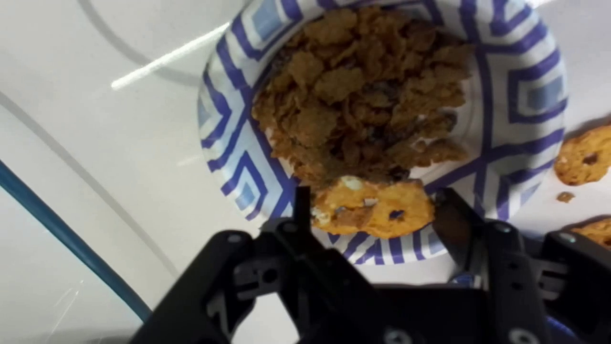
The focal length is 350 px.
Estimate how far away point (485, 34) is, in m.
0.123
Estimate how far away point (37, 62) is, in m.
0.188
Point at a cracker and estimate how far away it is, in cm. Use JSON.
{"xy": [413, 202], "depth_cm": 15.3}
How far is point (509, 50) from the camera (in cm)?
12.0
